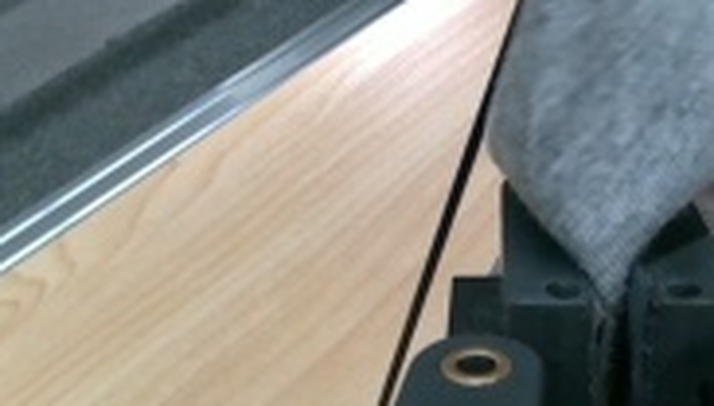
Camera distance of the point at (134, 208) (millimeters)? Answer: The point at (134, 208) sits about 380 millimeters away.
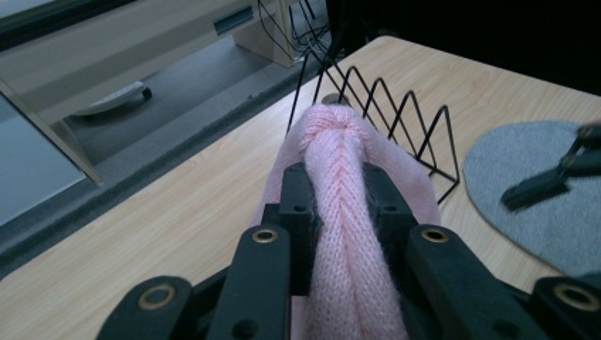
Camera distance of the point at (216, 264) (millimeters)? Answer: The point at (216, 264) sits about 367 millimeters away.
